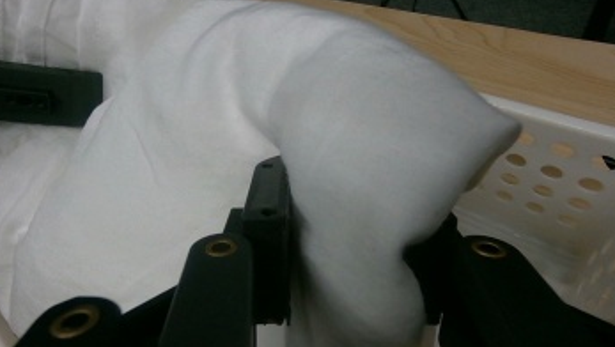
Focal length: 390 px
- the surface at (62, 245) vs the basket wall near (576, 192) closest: the surface at (62, 245)
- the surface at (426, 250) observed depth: 7.7 cm
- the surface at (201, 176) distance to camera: 11.6 cm
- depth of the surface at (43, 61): 15.7 cm
